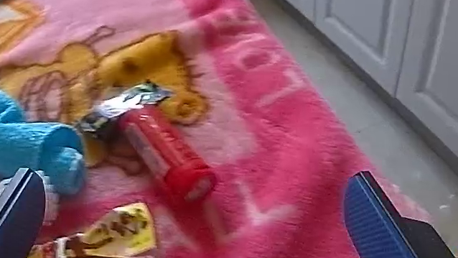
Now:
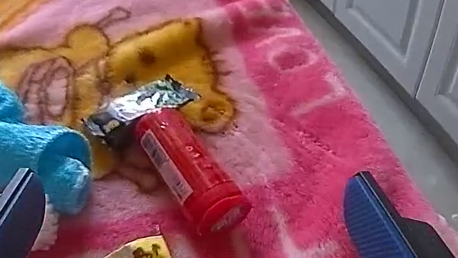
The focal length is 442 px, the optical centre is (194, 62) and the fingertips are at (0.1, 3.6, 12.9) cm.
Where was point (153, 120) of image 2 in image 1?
[135, 114]
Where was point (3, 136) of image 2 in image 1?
[10, 133]
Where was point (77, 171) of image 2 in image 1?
[72, 157]
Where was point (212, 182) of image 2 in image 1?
[184, 159]
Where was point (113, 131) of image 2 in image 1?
[102, 126]
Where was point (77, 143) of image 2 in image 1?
[72, 136]
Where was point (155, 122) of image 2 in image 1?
[137, 116]
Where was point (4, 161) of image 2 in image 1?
[11, 154]
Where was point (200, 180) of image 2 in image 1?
[175, 159]
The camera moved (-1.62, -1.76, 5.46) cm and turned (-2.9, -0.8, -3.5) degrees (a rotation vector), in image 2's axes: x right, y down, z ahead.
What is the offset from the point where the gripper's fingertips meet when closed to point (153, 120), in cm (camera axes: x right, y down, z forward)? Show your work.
Same point in image 1: (135, 114)
Lens distortion: small
Corrected for the turn = (135, 114) rotated by (2.9, 0.8, 3.5) degrees = (139, 88)
Disparity in y = 88 - 120 = -32 px
Pixels from centre = 88 - 62 = 26 px
Depth = (focal length * move down - pixels from centre * move ahead) / disparity = (442 * (-1.76) - 26 * 5.46) / (-32) = (-777.92 - 141.96) / (-32) = -919.88 / (-32) = 28.7 cm
Right of the camera = (x - centre x) * depth / focal length = (153 - 194) * 28.7 / 442 = -2.7 cm
Down from the camera = (y - centre y) * depth / focal length = (120 - 62) * 28.7 / 442 = 3.8 cm
From the fingertips = (right, down, depth) - fingertips = (-2.7, 3.8, 28.7) - (0.1, 3.6, 12.9) = (-2.8, 0.2, 15.8) cm
Between the fingers? no
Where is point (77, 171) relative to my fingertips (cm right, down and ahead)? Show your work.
Same point in image 1: (72, 157)
Lens distortion: small
Corrected for the turn = (72, 157) rotated by (2.9, 0.8, 3.5) degrees = (75, 126)
Disparity in y = 126 - 171 = -45 px
Pixels from centre = 126 - 62 = 64 px
Depth = (focal length * move down - pixels from centre * move ahead) / disparity = (442 * (-1.76) - 64 * 5.46) / (-45) = (-777.92 - 349.44) / (-45) = -1127.36 / (-45) = 25.1 cm
Right of the camera ~ -7.0 cm
Down from the camera ~ 6.5 cm
From the fingertips = (right, down, depth) - fingertips = (-7.0, 6.5, 25.1) - (0.1, 3.6, 12.9) = (-7.1, 2.9, 12.2) cm
Between the fingers? no
